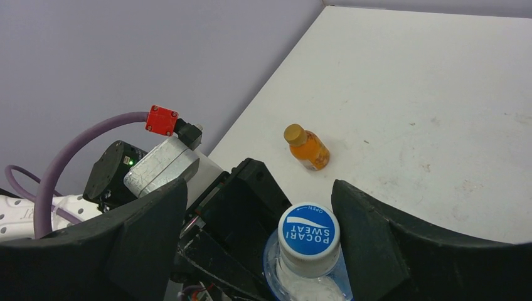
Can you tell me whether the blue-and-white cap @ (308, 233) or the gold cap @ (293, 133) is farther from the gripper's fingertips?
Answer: The gold cap
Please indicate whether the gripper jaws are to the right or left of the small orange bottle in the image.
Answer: Left
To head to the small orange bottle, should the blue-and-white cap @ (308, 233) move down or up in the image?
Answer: Up
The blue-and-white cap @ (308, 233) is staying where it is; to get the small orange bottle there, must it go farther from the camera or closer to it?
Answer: Closer
